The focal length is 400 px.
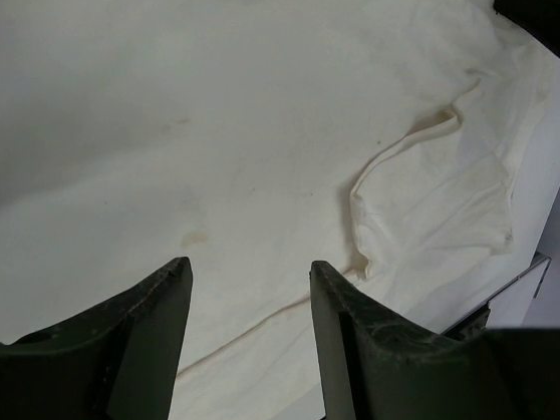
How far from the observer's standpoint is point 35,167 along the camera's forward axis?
16.8cm

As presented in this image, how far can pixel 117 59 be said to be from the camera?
17.2cm

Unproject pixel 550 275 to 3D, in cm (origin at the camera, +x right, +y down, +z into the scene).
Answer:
(48.4, 11.7, 71.6)

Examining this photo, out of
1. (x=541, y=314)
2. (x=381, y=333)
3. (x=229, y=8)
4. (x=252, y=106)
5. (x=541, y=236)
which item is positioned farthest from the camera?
(x=541, y=314)

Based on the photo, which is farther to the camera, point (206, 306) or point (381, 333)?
point (206, 306)

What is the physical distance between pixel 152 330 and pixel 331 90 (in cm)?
20.1

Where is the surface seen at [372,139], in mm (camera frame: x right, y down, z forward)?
(69, -52, 298)

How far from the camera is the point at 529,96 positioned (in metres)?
0.427

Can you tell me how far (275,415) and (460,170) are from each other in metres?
0.297

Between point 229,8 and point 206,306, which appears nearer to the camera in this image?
point 229,8

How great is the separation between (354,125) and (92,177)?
17.7 cm

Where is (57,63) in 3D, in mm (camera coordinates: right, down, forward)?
(-91, -60, 159)

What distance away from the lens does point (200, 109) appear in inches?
8.08

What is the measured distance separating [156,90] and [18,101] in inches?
2.29

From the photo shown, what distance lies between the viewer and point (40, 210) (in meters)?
0.175

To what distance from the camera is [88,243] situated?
0.195 metres

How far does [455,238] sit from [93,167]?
0.383 m

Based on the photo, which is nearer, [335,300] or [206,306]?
[335,300]

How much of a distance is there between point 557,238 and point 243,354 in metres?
0.631

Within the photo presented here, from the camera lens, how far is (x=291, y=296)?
310 mm

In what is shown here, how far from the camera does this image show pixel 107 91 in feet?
0.574

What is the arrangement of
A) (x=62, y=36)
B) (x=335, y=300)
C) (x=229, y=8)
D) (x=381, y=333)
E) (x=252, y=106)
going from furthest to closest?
(x=252, y=106) → (x=229, y=8) → (x=62, y=36) → (x=335, y=300) → (x=381, y=333)

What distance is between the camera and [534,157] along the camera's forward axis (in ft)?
1.648
